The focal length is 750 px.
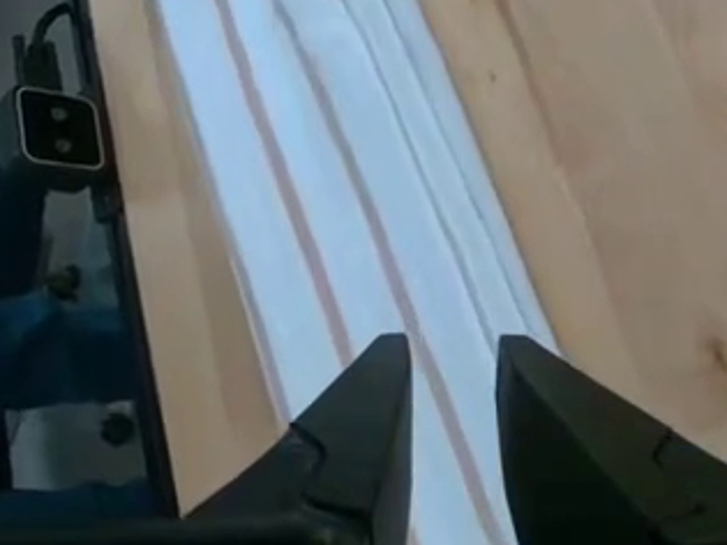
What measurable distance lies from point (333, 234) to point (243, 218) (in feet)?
0.177

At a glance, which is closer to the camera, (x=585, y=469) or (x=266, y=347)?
(x=585, y=469)

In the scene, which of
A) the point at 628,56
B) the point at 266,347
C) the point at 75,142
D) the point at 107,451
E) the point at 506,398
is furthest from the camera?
the point at 107,451

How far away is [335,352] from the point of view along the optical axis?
0.314m

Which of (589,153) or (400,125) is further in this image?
(400,125)

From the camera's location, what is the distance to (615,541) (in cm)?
6.6

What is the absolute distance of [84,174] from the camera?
389 mm

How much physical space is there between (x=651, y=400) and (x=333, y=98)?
17.5 cm

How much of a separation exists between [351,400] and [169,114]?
328mm

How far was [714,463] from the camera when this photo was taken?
2.72 inches

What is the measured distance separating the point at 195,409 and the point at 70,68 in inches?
8.14

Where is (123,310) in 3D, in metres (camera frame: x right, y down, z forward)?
(-0.125, 0.020, 0.397)

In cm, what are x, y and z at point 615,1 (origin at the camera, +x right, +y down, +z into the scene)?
(8.6, -9.3, 24.7)

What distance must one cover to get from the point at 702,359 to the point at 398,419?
18.2 cm

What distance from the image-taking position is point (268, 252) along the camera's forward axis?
337 mm

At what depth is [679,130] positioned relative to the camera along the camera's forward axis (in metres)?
0.235

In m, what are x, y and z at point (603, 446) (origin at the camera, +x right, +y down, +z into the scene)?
(0.023, 0.017, 0.072)

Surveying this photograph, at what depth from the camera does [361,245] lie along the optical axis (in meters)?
0.308

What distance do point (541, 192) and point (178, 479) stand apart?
8.86 inches

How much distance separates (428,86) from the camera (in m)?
0.290

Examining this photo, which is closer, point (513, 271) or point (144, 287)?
point (513, 271)

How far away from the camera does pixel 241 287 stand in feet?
1.139

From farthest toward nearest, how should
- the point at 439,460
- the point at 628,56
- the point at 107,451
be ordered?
the point at 107,451 > the point at 439,460 > the point at 628,56
